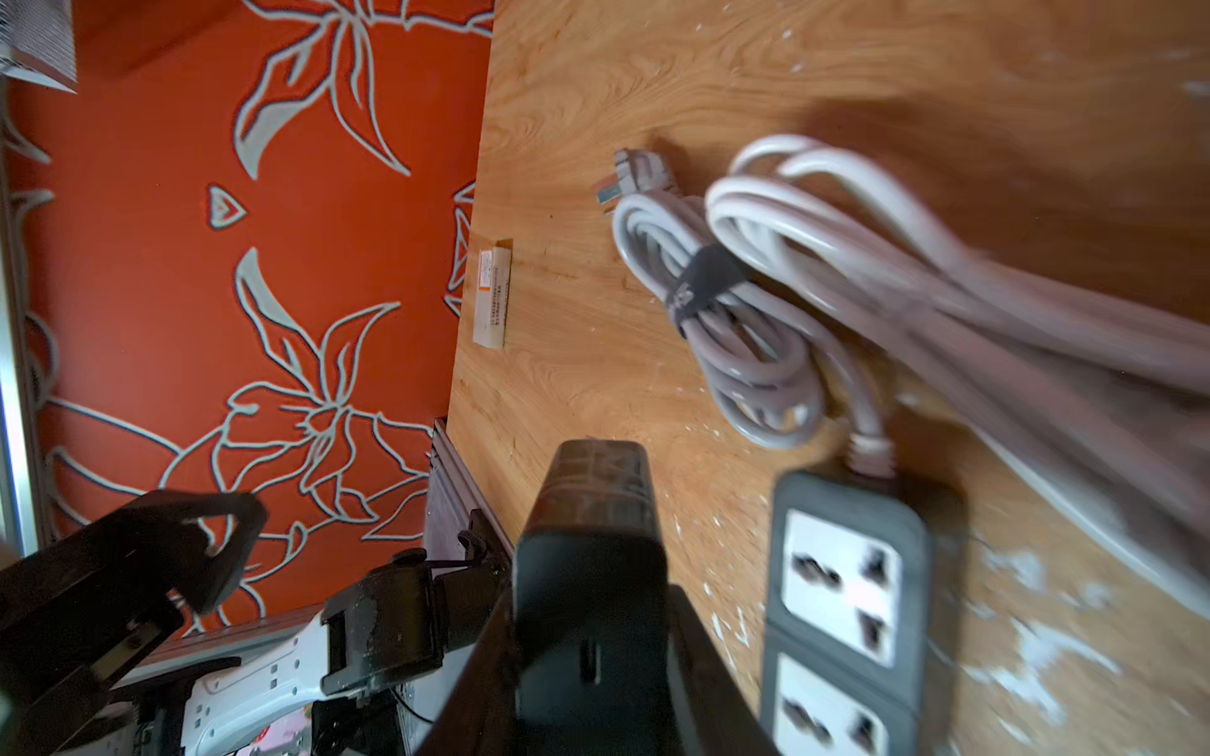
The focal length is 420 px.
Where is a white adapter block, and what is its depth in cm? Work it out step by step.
Pixel: (842, 571)
Opposite edges: (824, 632), (860, 533)
Apparent size = √((860 − 824)² + (632 − 533)²) = 105 px
Physical size ≈ 3.6 cm
Distance = focal length × physical size ÷ apparent size = 420 × 3.6 ÷ 105 = 14.4 cm
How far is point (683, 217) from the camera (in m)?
0.20
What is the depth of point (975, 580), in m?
0.14
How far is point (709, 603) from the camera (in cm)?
22.1
